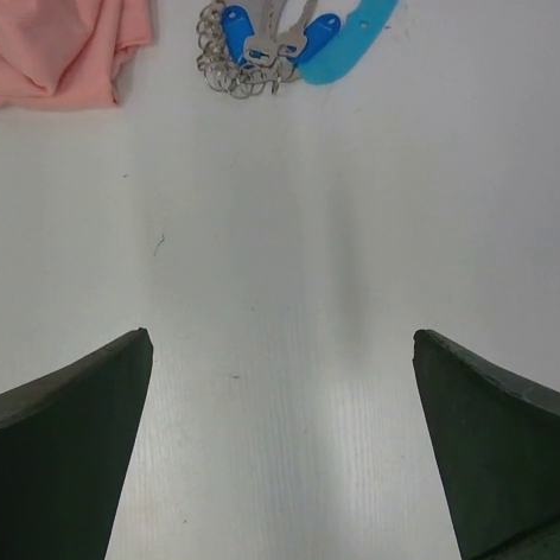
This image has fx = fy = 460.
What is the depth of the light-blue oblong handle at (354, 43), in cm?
33.8
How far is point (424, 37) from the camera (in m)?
0.341
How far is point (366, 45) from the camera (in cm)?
34.1
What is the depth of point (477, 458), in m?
0.101
